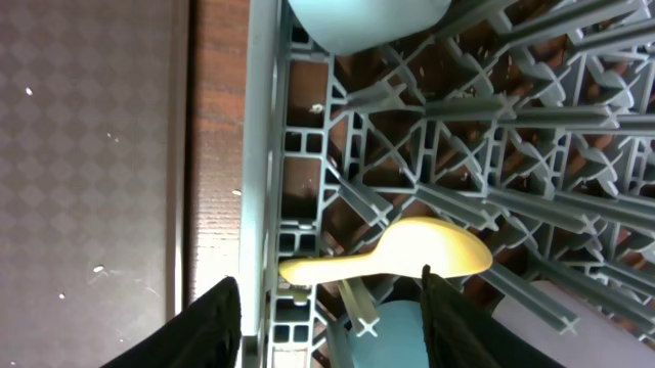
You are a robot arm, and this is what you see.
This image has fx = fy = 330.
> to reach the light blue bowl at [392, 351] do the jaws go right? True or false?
True.
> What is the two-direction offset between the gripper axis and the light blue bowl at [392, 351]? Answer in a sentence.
Aligning the claw with the light blue bowl at [392, 351] in the gripper's own frame takes 4.0 centimetres to the right and 10.3 centimetres down.
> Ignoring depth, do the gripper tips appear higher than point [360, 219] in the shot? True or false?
False.
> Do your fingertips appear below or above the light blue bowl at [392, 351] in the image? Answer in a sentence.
The fingertips appear above the light blue bowl at [392, 351] in the image.
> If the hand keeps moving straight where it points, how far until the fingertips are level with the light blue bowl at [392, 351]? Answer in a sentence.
In the gripper's forward direction, the gap from the tips to the light blue bowl at [392, 351] measures 6.6 centimetres.
